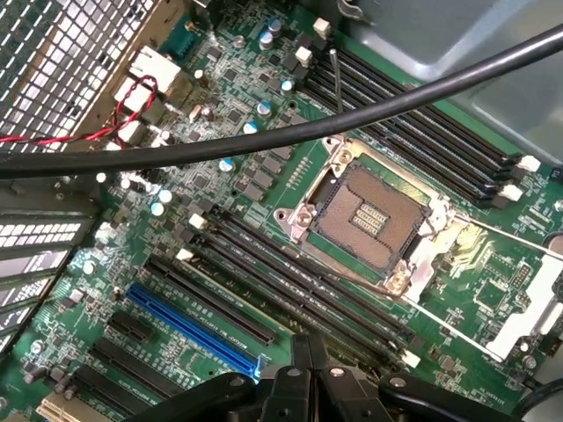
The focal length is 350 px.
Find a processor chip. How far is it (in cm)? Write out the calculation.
Pixel: (366, 217)
Opposite edges: (330, 193), (409, 245)
Size in pixels = √((409 − 330)² + (245 − 193)²) = 95 px
Real size ≈ 5.9 cm
Distance = focal length × real size / size in pixels = 350 × 5.9 / 95 = 21.7 cm
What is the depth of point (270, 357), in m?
0.217
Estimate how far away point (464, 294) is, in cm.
21.8
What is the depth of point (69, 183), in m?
0.192
